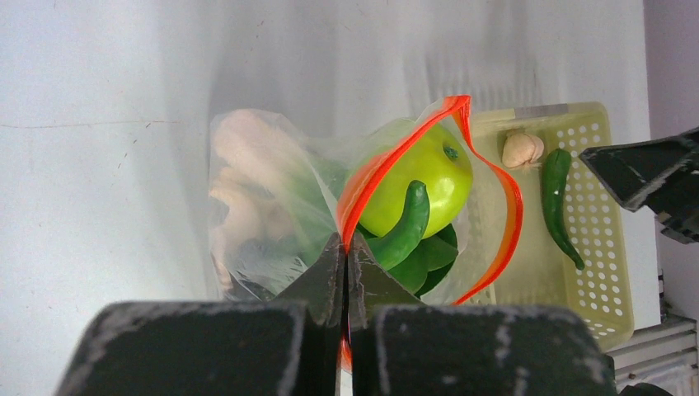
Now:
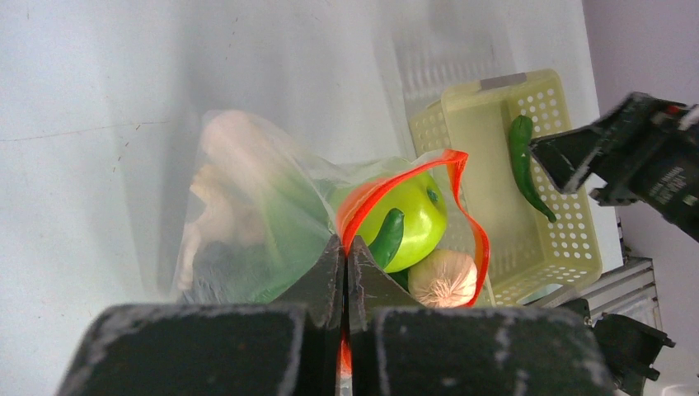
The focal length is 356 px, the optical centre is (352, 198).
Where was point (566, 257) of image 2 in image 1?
[593, 309]
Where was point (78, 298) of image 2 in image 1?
[67, 292]
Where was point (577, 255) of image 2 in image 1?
[606, 309]
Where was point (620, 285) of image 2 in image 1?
[654, 345]
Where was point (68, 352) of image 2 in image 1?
[50, 347]
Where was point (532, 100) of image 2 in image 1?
[573, 133]
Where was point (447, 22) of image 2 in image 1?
[487, 41]
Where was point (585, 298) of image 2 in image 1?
[611, 355]
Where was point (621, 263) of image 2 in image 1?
[658, 321]
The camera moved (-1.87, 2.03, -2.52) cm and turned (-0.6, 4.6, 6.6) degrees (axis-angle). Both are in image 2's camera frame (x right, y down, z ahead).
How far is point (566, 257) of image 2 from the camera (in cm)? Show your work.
Match in image 1: (593, 309)
Lens distortion: small
Corrected for the turn = (593, 309) rotated by (0.6, -4.6, -6.6) degrees = (563, 274)
Shift in y = 274 - 257 = 17 px
Pixels from centre = 274 - 198 = 76 px
Depth = (focal length × move down - pixels from centre × move ahead) / shift = (356 × 2.03 - 76 × (-2.52)) / 17 = (722.68 - (-191.52)) / 17 = 914.2 / 17 = 53.8 cm
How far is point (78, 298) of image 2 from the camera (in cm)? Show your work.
Match in image 1: (67, 292)
Lens distortion: small
Corrected for the turn = (67, 292) rotated by (0.6, -4.6, -6.6) degrees = (32, 330)
Shift in x = 32 - 78 = -46 px
Pixels from centre = 32 - 352 = -320 px
Depth = (focal length × move right - pixels from centre × move ahead) / shift = (356 × (-1.87) - (-320) × (-2.52)) / (-46) = (-665.72 - 806.4) / (-46) = -1472.12 / (-46) = 32.0 cm
